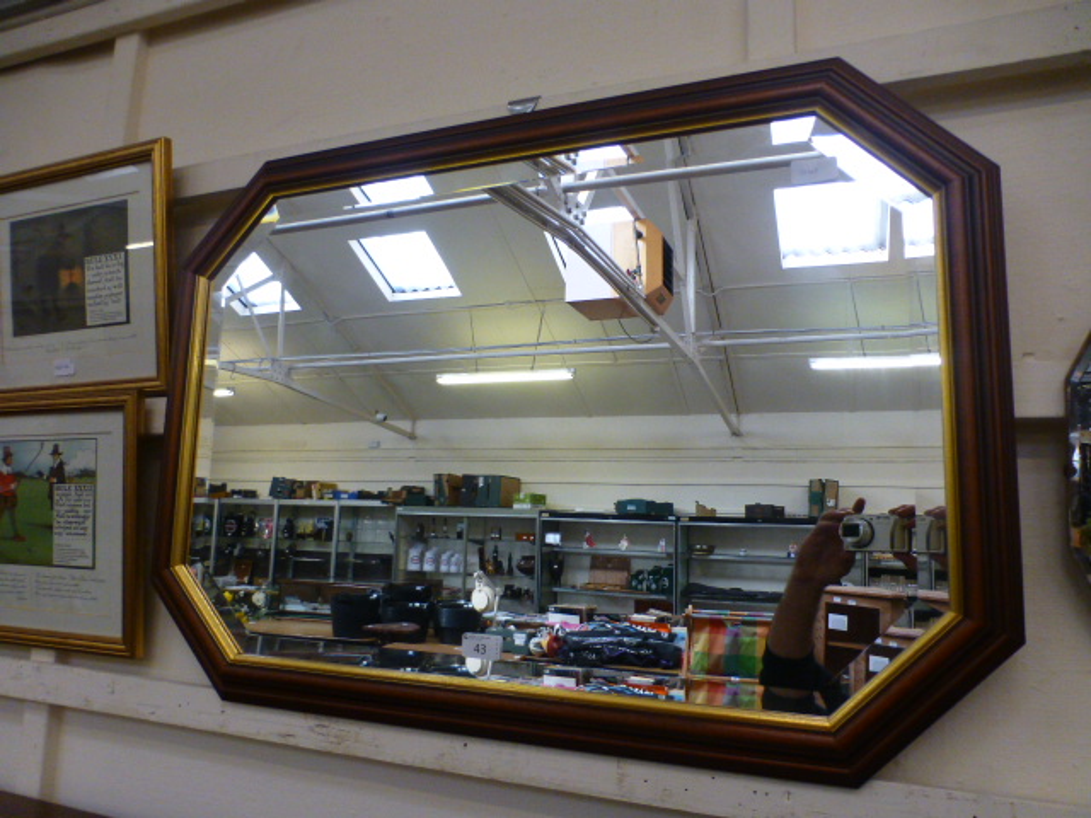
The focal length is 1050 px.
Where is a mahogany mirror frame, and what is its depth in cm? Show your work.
Position in the image: (638, 721)
Opposite edges: (161, 524), (1006, 394)
Span in pixels = sqrt((1006 - 161)**2 + (524 - 394)**2) = 855 px
Actual span ~ 98.0 cm
Distance from the camera = focal length * actual span / span in pixels = 1050 * 98.0 / 855 = 120.4 cm
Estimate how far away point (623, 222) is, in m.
1.490
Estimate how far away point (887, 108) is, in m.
1.215
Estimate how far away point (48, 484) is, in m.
1.683
